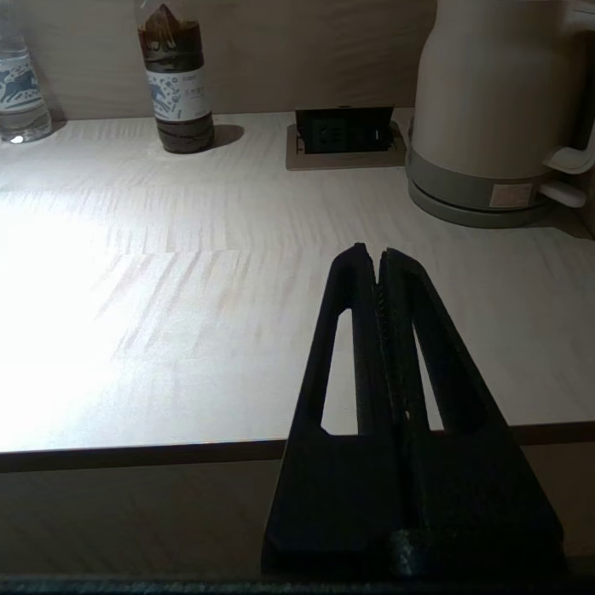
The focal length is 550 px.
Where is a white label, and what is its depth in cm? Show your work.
Position in the image: (177, 89)
Endpoints: (153, 98), (204, 90)
Apparent size = √((204 − 153)² + (98 − 90)²) = 52 px
Actual size ≈ 5.7 cm
Depth = focal length × actual size ÷ apparent size = 550 × 5.7 ÷ 52 = 60.3 cm
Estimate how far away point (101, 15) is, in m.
0.642
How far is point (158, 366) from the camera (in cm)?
37.4
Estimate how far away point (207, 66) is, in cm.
68.9
